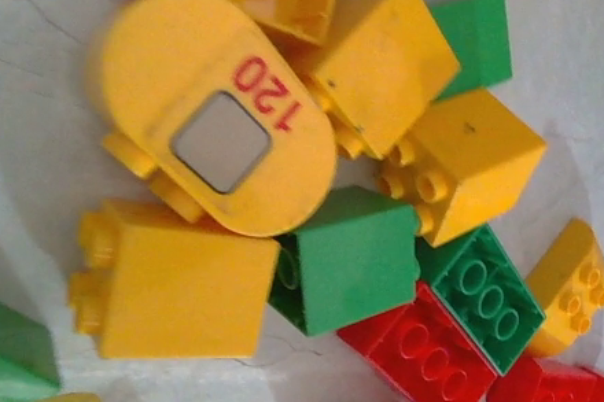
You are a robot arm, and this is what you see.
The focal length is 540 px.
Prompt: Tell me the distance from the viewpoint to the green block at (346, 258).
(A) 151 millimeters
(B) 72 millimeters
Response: (A)

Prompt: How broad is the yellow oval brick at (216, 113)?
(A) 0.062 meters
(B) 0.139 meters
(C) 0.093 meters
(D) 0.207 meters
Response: (A)

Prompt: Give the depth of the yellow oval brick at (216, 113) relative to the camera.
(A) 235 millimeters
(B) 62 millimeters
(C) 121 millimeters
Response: (C)

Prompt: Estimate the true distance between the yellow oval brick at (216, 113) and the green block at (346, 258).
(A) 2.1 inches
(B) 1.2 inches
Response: (A)

